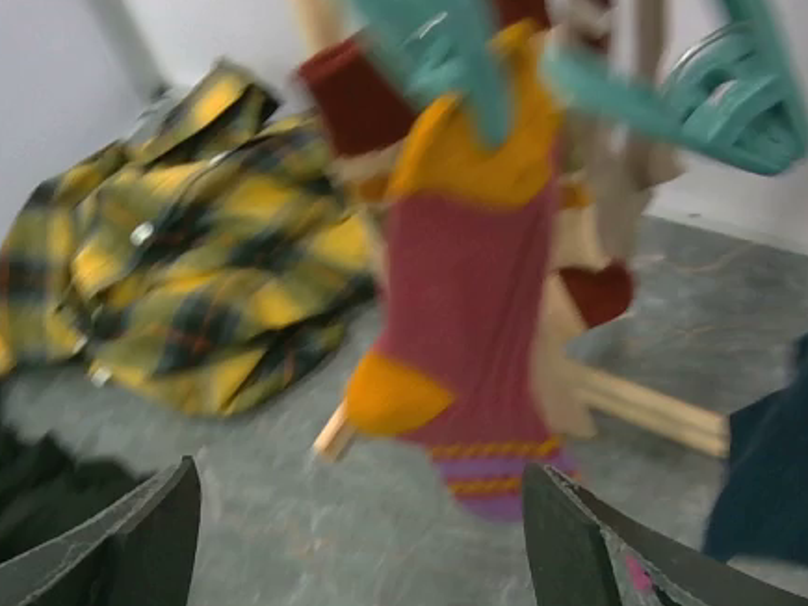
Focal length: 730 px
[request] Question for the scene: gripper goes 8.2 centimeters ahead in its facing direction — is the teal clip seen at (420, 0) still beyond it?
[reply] yes
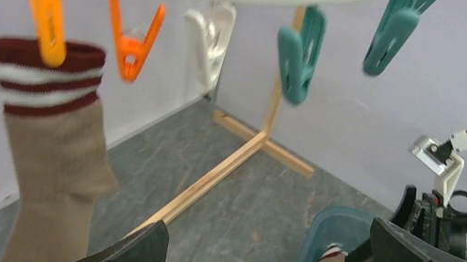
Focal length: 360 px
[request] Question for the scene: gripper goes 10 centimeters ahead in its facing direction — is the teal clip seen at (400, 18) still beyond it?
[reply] yes
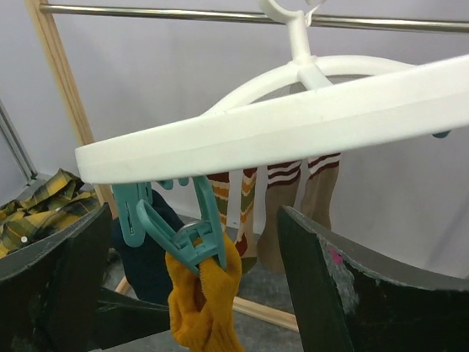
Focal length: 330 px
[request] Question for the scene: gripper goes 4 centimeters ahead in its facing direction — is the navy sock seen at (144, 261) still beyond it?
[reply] yes
